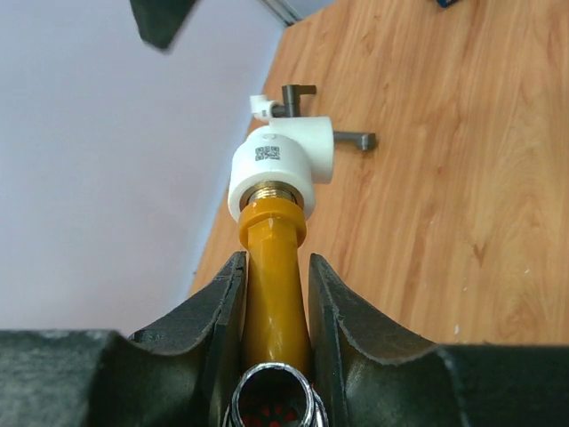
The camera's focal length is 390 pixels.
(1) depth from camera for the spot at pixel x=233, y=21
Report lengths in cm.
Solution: Approximately 82.3 cm.
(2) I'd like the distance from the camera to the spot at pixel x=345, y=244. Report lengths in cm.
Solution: That's 48.7 cm.
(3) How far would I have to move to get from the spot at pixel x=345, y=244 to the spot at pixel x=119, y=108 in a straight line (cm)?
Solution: Estimated: 46.0 cm.
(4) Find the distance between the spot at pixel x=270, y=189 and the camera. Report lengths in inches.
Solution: Depth: 6.1 in.
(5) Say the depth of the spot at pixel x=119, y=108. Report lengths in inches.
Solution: Looks like 26.2 in.
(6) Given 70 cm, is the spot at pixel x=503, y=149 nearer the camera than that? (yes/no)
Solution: Yes
